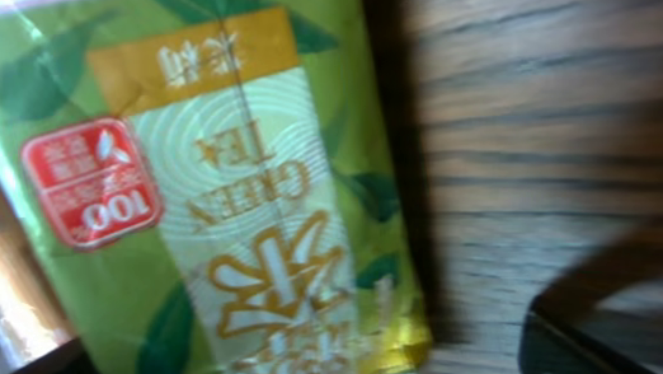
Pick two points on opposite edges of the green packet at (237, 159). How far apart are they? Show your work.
True size ≈ 6.0 cm
Opposite edges: (13, 205), (382, 130)
Size in pixels = √((382 - 13)² + (205 - 130)²) = 377 px
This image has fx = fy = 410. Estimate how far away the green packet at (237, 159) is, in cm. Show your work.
Depth = focal length · true size / size in pixels = 410 · 6.0 / 377 = 6.5 cm
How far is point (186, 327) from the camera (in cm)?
6.8
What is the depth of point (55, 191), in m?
0.058
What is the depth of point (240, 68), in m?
0.064
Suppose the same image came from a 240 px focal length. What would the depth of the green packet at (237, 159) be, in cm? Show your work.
Depth = focal length · true size / size in pixels = 240 · 6.0 / 377 = 3.8 cm
